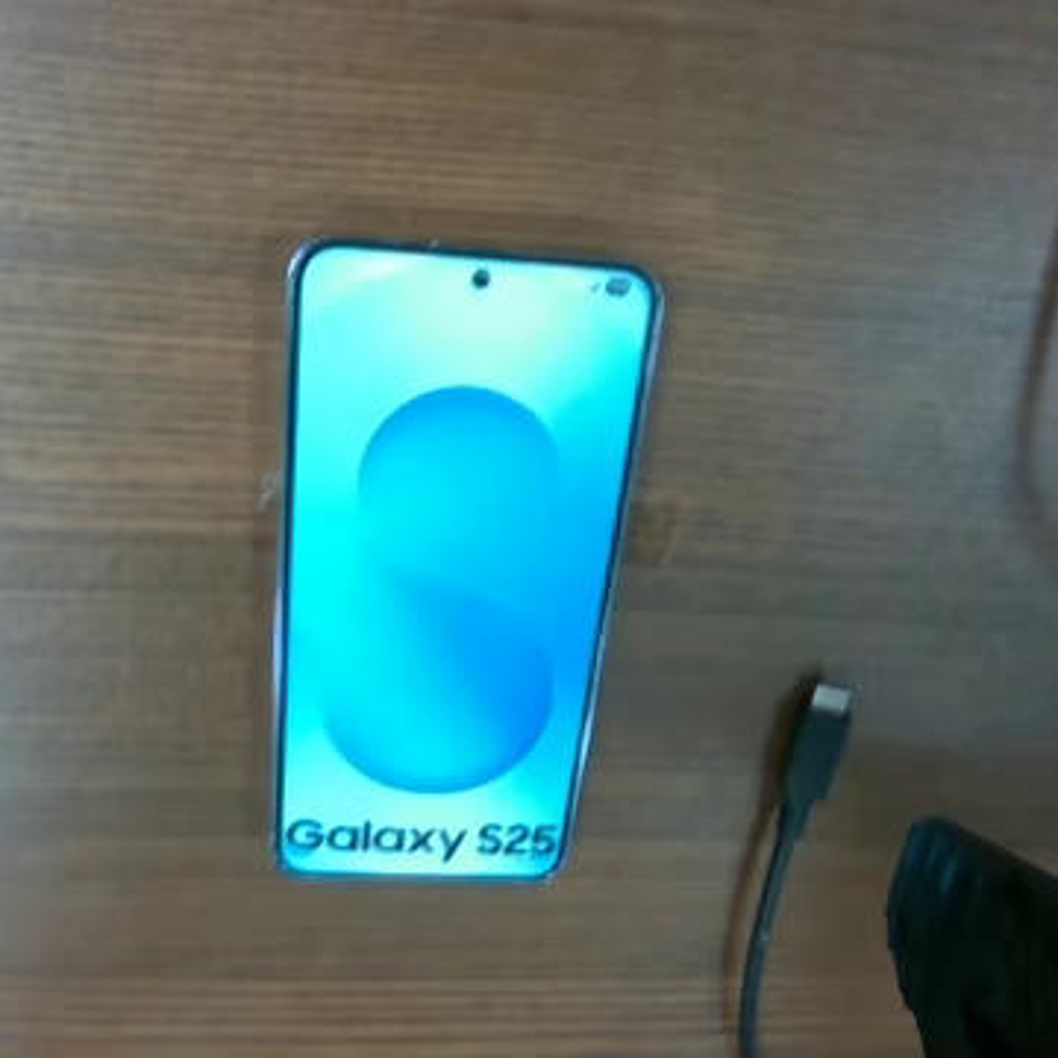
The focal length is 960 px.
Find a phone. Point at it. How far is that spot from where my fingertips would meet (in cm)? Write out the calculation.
Where the fingertips would meet: at (433, 868), depth: about 9.5 cm
Phone: at (471, 354), depth: about 18.3 cm
Ahead = object depth - fingertip depth = 18.3 - 9.5 = 8.8 cm
Right of the fingertips: about 0.7 cm
Down from the fingertips: about -6.8 cm
Straight-line distance = sqrt(ahead^2 + right^2 + down^2) = sqrt(8.8^2 + 0.7^2 + (-6.8)^2) = 11.1 cm
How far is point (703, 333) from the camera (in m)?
0.194
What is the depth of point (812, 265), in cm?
19.2
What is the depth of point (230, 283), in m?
0.181
